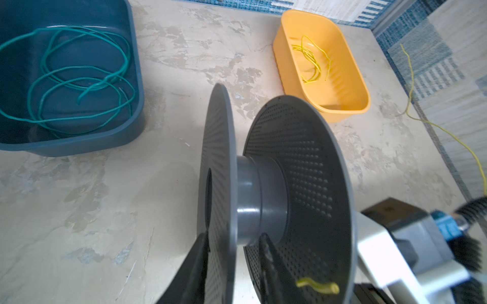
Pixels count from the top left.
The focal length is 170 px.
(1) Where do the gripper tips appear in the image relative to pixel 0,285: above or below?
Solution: Above
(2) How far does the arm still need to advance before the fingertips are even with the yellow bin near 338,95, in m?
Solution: About 0.346 metres
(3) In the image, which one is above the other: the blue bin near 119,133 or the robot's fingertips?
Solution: The blue bin near 119,133
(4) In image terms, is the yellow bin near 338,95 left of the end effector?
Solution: Nope
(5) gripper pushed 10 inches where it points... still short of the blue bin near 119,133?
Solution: Nope
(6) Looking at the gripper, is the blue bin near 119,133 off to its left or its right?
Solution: Left
